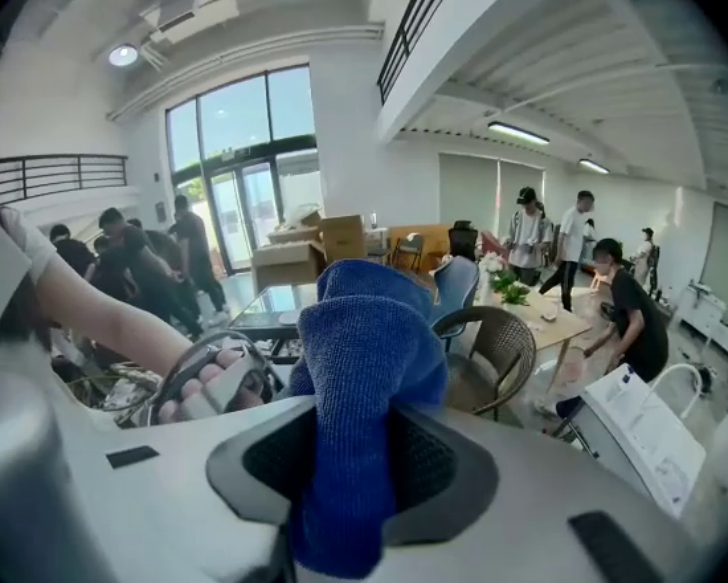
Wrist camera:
[request] Please report the distance between the lens and the spot at pixel (377, 123). (in feet) Use a full sentence.
[reply] Relative to the camera, the spot at pixel (377, 123) sits at a depth of 10.1 feet.
[request] The spot at pixel (478, 180) is how far from the camera, in feet? Use a full sentence.
[reply] From the lens, the spot at pixel (478, 180) is about 12.5 feet away.
[request] Depth to the spot at pixel (490, 261), please. (in feet) Use a full sentence.
[reply] The camera's distance to the spot at pixel (490, 261) comes out to 4.0 feet.
[request] Would you say the spot at pixel (275, 126) lies more than 5 feet from where the camera is?
[reply] yes
[request] Is it the case that the spot at pixel (493, 200) lies farther from the camera than the spot at pixel (273, 131)?
[reply] yes
